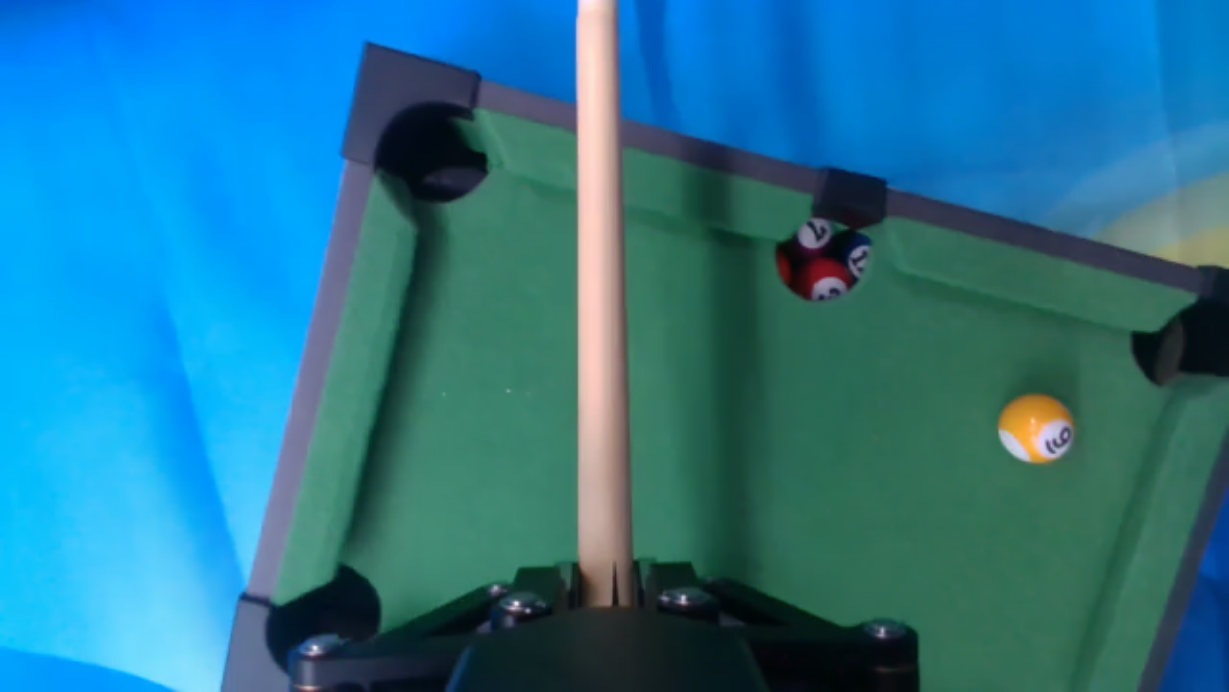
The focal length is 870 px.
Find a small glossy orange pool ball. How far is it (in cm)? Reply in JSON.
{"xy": [1039, 431], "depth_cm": 31.5}
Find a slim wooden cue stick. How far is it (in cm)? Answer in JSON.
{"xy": [598, 289], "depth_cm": 18.5}
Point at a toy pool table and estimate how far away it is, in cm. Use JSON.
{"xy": [711, 479], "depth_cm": 33.3}
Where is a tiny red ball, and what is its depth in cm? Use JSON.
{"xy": [826, 268], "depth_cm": 35.2}
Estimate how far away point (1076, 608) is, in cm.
35.0
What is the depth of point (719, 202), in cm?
30.4
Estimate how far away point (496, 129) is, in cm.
29.5
